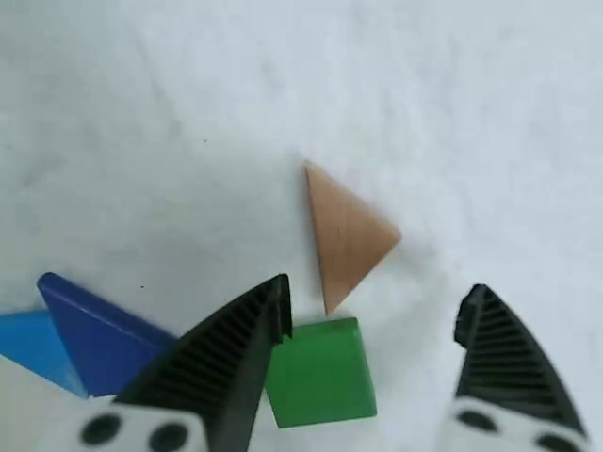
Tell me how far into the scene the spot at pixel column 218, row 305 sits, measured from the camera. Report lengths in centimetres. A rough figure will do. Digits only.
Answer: 14
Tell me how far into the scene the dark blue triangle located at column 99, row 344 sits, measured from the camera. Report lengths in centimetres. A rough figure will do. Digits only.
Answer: 14
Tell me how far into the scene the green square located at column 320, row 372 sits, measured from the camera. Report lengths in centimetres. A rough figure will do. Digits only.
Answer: 14
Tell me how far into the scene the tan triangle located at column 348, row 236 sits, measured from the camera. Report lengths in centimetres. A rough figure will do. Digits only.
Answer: 12
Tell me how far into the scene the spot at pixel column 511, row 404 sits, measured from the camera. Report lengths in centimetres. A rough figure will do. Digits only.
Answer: 8
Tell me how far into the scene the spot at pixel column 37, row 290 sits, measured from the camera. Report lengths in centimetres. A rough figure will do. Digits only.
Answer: 14
